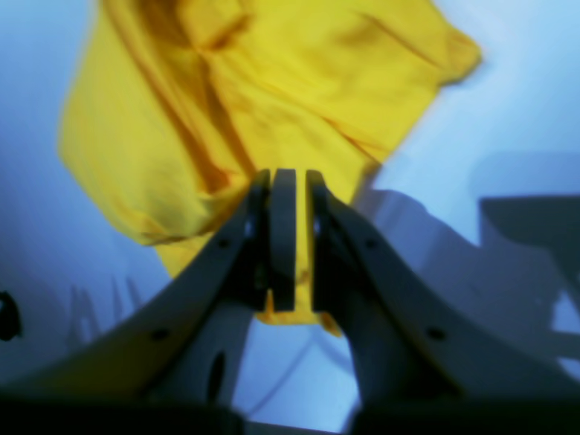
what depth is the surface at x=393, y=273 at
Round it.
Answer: 7 centimeters
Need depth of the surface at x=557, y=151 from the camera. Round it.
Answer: 14 centimeters
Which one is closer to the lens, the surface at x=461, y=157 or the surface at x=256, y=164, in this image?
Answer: The surface at x=461, y=157
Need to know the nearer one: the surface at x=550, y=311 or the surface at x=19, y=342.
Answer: The surface at x=550, y=311
